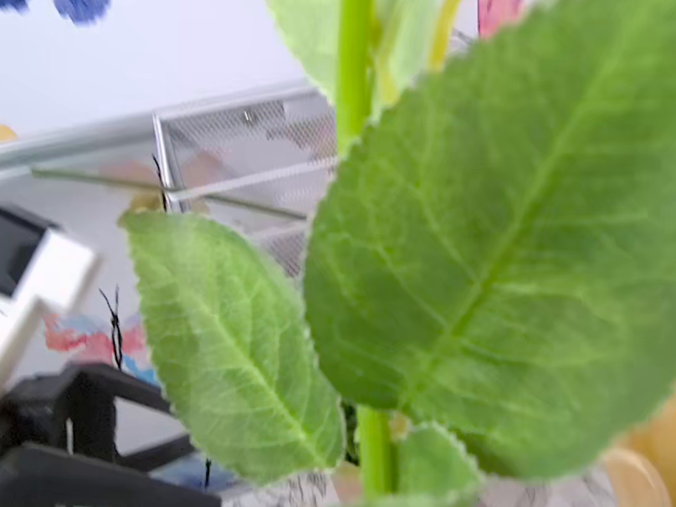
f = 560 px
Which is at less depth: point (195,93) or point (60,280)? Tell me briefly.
Between point (195,93) and point (60,280), the one closer to the camera is point (60,280).
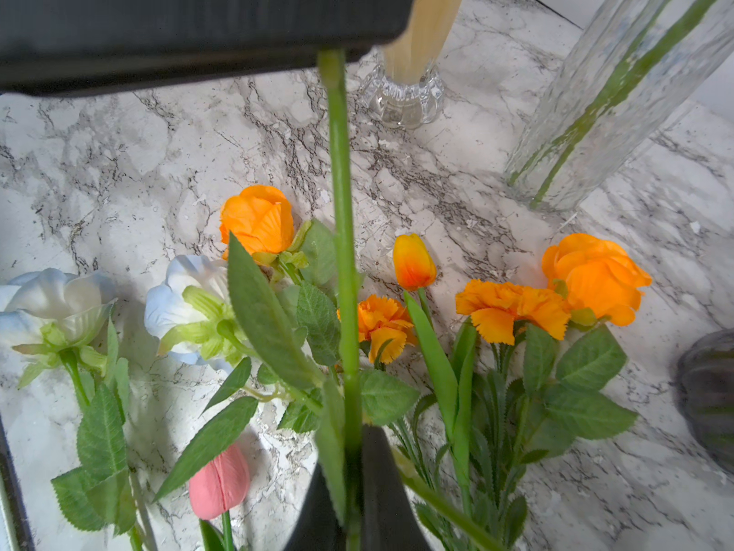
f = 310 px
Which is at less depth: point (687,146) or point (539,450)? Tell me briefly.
Between point (687,146) and point (539,450), the one closer to the camera is point (539,450).
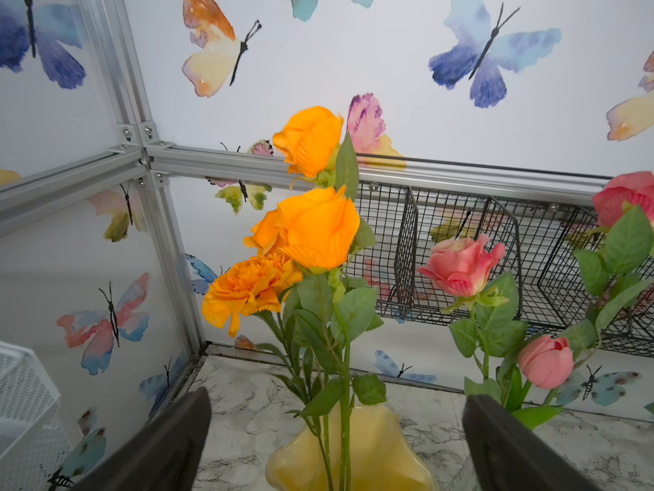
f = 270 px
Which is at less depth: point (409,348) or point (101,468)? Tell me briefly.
Between point (409,348) and point (101,468), the one closer to the camera is point (101,468).
